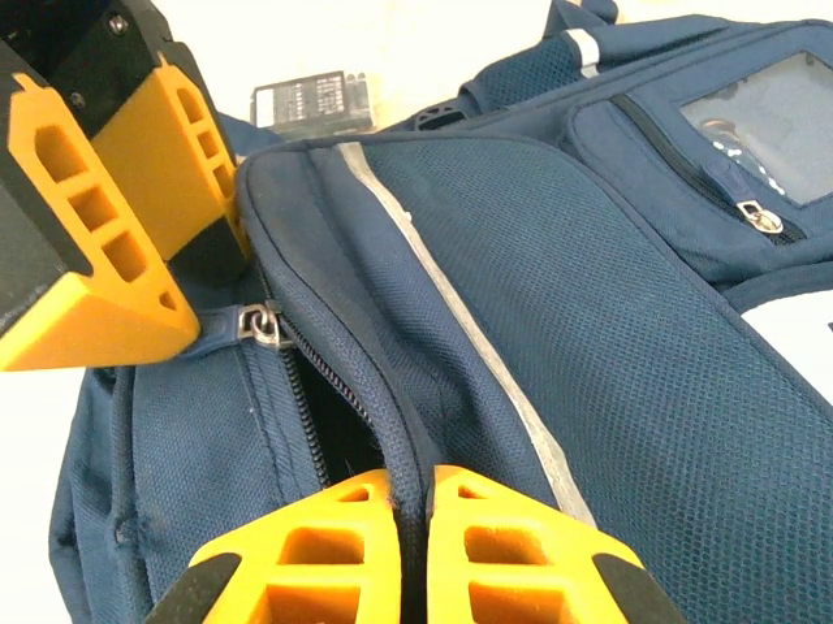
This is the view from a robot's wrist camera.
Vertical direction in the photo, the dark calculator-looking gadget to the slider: down.
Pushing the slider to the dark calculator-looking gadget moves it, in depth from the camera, farther
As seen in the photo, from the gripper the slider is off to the left.
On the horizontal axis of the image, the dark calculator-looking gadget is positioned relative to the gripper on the left.
